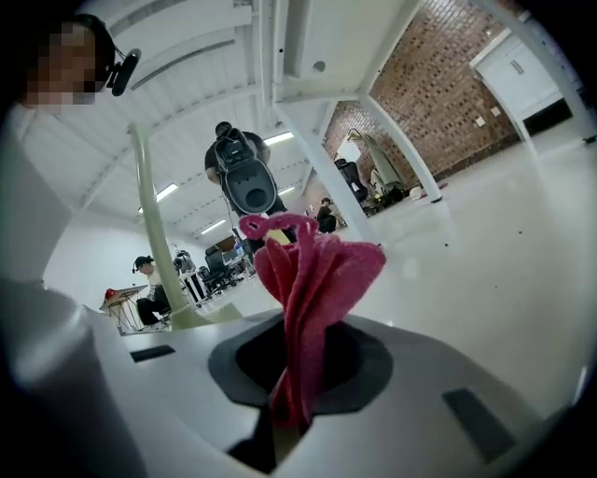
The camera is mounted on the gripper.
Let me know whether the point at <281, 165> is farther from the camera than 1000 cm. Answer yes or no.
No.
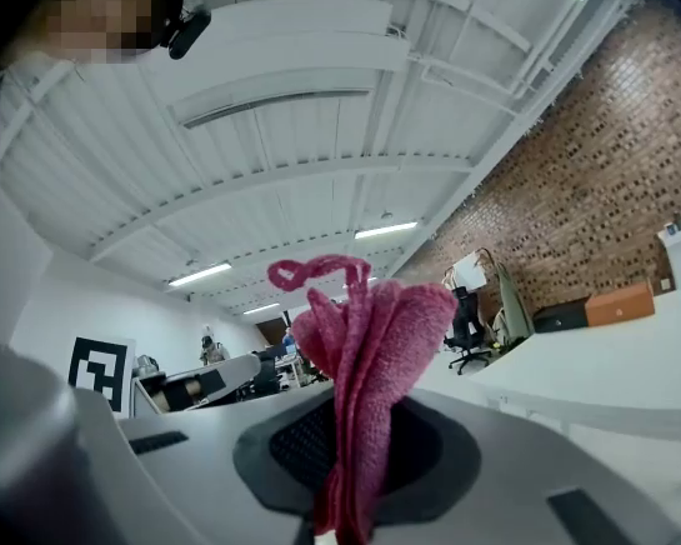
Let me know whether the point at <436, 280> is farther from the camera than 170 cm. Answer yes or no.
Yes.
